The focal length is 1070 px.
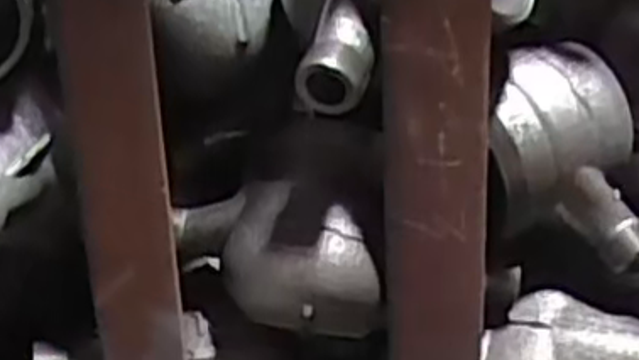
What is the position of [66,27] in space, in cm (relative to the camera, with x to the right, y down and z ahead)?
(-9.8, -5.9, 41.1)

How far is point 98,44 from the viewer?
1.324 feet

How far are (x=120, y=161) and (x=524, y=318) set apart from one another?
19.2cm

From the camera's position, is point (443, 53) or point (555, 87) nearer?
point (443, 53)

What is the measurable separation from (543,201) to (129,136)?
0.18 meters

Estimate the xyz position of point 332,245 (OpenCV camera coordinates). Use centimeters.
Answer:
(0.5, 2.7, 44.4)

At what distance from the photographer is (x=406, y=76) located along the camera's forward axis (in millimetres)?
410

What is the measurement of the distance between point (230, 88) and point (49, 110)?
76mm

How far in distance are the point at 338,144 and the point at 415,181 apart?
42 millimetres

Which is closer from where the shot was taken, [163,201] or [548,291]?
[163,201]

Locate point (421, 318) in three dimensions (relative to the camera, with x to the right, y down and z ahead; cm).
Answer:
(4.4, 6.0, 46.3)

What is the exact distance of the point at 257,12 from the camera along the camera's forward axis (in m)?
0.44

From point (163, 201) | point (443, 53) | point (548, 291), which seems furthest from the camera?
point (548, 291)

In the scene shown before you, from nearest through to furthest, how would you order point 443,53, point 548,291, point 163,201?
point 443,53
point 163,201
point 548,291

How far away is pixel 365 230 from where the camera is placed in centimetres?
44.8

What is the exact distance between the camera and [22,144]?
0.43m

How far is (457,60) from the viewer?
400 millimetres

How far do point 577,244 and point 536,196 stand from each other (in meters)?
0.04

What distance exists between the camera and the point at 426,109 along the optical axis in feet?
1.35

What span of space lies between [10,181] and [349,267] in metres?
0.14

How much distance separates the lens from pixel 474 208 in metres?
0.43

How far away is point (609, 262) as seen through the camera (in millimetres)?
480

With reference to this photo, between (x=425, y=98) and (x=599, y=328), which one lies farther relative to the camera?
(x=599, y=328)
